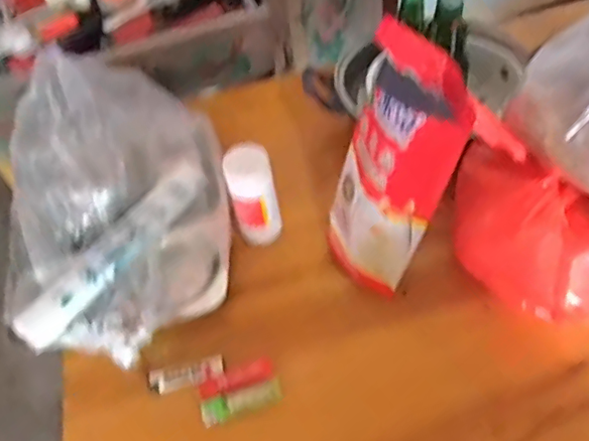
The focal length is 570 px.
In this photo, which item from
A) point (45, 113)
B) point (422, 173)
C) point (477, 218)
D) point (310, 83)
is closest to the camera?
point (422, 173)

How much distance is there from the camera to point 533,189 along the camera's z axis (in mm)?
554

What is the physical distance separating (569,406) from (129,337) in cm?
44.1

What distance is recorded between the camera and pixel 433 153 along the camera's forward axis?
1.639 ft

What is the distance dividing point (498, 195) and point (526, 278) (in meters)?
0.089

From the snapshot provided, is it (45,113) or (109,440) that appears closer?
(109,440)

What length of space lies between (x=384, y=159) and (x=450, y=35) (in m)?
0.217

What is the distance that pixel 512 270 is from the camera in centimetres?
57.0

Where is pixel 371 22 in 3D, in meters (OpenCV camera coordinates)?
(0.176, -0.453, 1.283)

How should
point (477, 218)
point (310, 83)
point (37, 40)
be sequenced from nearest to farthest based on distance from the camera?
point (477, 218)
point (310, 83)
point (37, 40)

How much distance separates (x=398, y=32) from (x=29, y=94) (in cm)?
41.6

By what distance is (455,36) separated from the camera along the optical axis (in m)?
0.645

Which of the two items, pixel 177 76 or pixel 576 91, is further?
pixel 177 76

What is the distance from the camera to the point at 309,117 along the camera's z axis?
837mm

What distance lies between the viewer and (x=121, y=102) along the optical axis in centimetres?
71.7

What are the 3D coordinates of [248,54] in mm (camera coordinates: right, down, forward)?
(-78, -285, 978)

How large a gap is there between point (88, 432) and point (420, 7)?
1.945ft

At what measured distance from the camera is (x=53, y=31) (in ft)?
3.047

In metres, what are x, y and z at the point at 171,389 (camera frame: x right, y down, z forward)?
(-0.123, 0.170, 0.577)

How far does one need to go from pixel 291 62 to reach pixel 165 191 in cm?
61.7

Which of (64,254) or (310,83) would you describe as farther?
(310,83)

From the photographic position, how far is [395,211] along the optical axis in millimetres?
554

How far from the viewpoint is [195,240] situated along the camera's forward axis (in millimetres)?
684
